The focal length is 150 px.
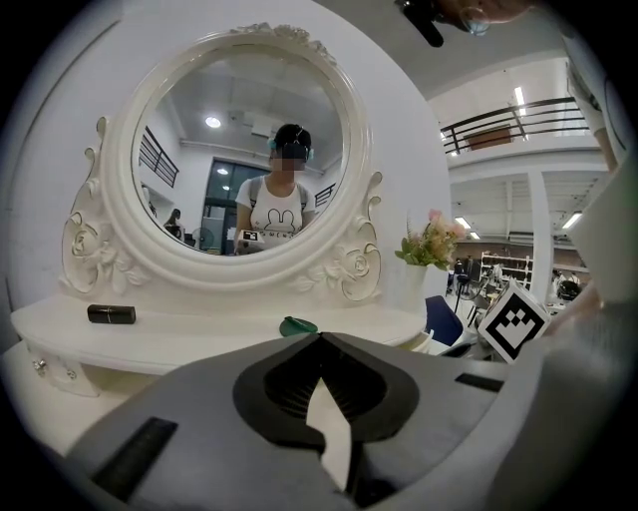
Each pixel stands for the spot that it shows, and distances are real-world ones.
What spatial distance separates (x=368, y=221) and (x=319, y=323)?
0.764 feet

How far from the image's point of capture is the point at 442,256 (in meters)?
0.292

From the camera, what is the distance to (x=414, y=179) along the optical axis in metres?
0.455

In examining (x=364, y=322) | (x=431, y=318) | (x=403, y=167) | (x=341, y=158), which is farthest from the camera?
(x=431, y=318)

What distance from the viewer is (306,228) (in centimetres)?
26.2

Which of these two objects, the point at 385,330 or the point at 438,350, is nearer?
the point at 385,330

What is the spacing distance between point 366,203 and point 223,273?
308 millimetres

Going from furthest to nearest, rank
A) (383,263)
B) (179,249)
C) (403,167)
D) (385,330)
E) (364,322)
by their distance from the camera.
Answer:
1. (403,167)
2. (383,263)
3. (364,322)
4. (385,330)
5. (179,249)

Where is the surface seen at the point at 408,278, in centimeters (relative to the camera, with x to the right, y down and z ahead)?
(22.7, 6.0, 35.0)

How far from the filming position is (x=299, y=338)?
0.315ft

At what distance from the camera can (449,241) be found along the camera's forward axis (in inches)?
11.35

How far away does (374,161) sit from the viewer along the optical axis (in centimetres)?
34.5

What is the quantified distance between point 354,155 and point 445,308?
2.592 ft

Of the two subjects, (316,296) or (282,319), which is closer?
(282,319)

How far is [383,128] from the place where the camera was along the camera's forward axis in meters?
0.365

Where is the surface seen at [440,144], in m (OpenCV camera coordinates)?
(0.758, -0.700, 0.661)

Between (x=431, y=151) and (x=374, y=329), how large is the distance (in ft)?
2.847

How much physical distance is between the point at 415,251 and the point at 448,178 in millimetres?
821

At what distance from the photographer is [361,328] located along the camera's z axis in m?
0.226

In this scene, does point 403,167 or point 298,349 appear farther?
point 403,167

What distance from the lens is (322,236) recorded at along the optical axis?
26.2 centimetres

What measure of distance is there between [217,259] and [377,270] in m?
0.324

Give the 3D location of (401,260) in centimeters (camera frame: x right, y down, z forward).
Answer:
(22.1, 1.5, 37.7)
